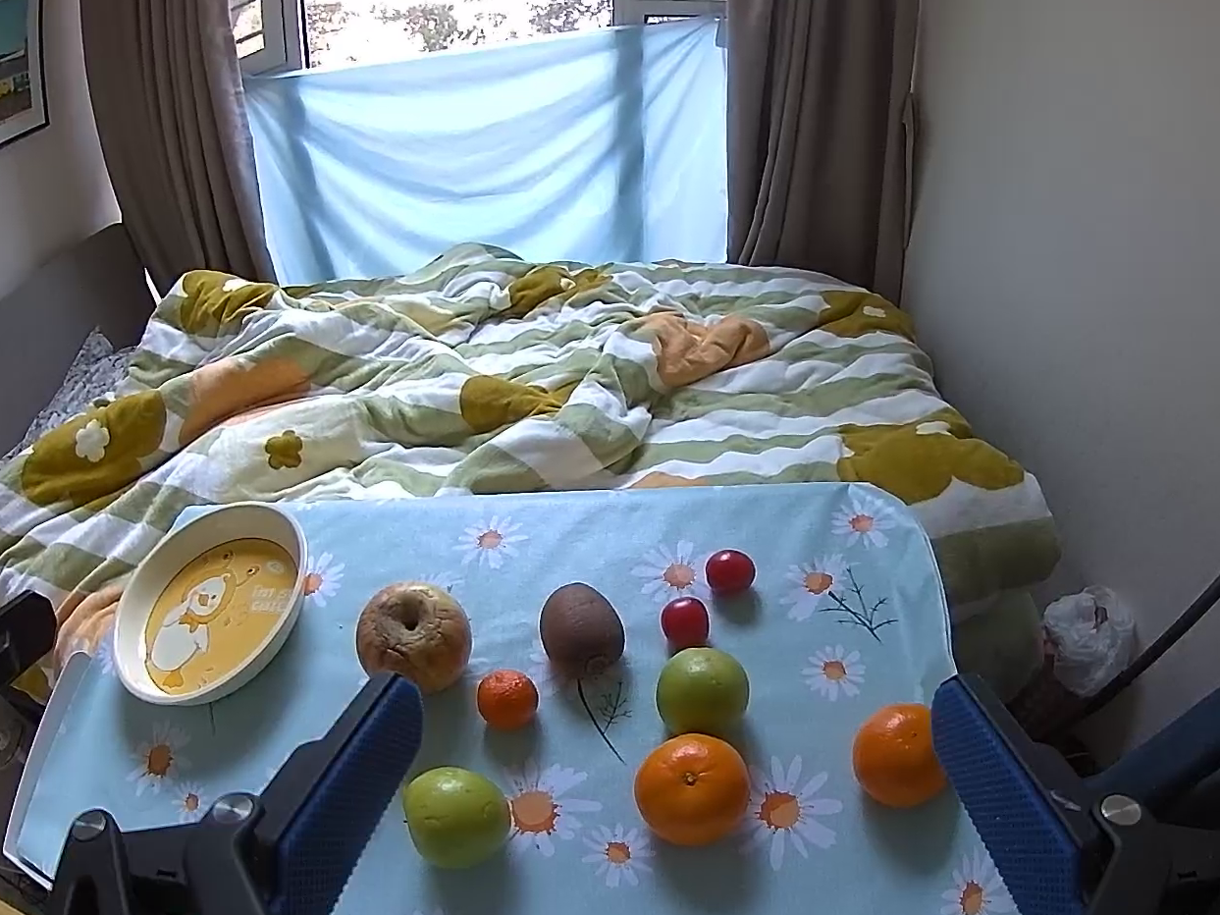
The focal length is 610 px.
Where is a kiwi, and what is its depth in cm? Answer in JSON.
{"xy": [582, 628], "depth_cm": 34.9}
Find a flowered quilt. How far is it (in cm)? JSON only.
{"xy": [446, 380], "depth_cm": 86.8}
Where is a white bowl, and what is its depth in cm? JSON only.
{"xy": [189, 624], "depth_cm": 36.1}
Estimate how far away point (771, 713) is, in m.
0.345
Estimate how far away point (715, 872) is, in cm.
27.3
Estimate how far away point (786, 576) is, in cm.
42.4
